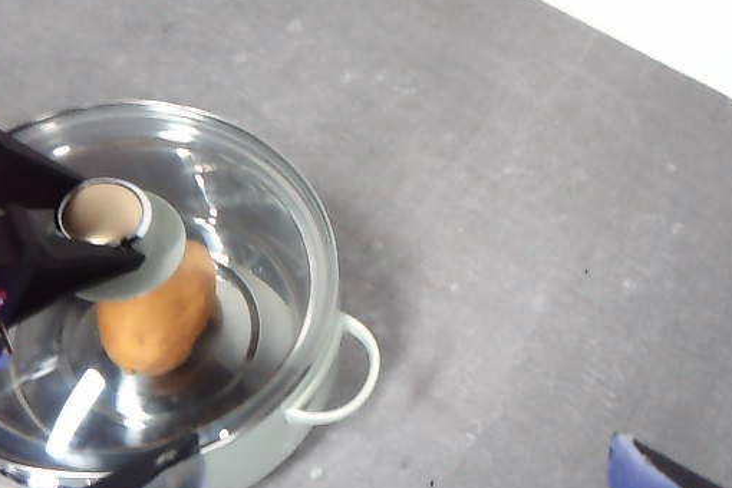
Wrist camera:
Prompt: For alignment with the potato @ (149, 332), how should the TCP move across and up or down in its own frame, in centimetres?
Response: 15.7 centimetres left; 7.6 centimetres down

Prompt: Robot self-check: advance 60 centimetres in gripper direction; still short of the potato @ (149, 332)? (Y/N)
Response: N

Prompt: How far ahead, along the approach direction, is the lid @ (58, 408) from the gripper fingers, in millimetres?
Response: around 242 millimetres

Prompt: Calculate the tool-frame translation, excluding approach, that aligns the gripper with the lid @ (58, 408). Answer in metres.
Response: 0.217 metres left; 0.122 metres down

